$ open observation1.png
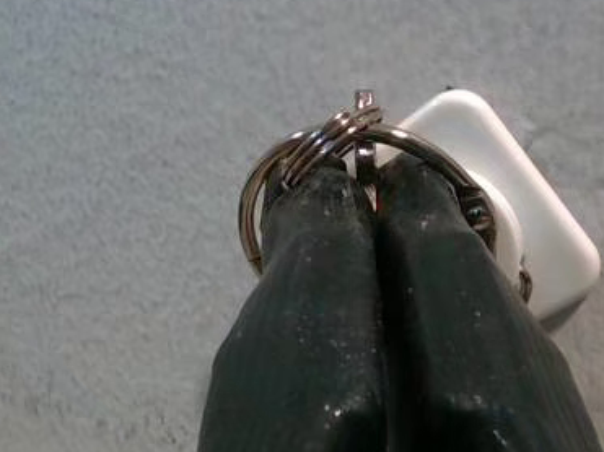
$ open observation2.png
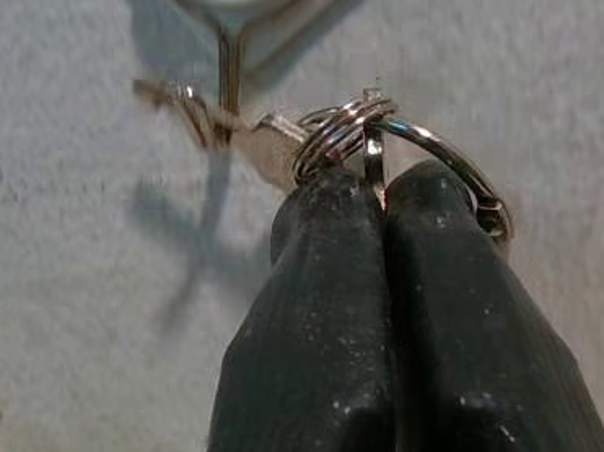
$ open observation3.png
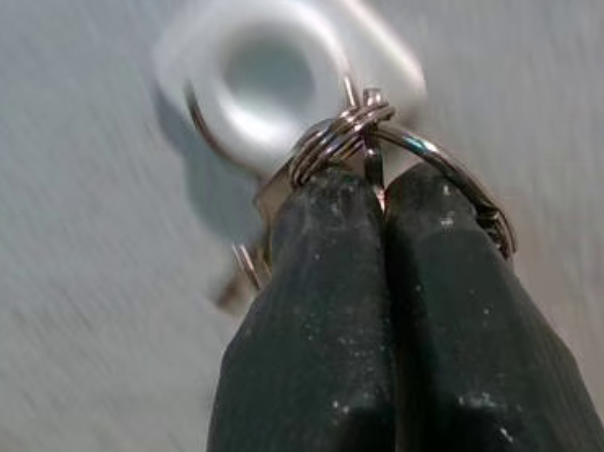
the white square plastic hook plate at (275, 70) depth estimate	111 millimetres
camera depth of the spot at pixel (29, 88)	146 millimetres
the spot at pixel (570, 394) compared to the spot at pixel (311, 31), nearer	The spot at pixel (570, 394)
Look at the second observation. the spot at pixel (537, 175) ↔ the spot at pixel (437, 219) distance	25 millimetres
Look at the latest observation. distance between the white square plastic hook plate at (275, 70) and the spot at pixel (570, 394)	71 millimetres
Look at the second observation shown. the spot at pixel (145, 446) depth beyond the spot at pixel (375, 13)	62 millimetres
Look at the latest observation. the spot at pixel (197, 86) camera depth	121 millimetres
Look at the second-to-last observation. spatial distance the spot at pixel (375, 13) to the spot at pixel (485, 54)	20 millimetres
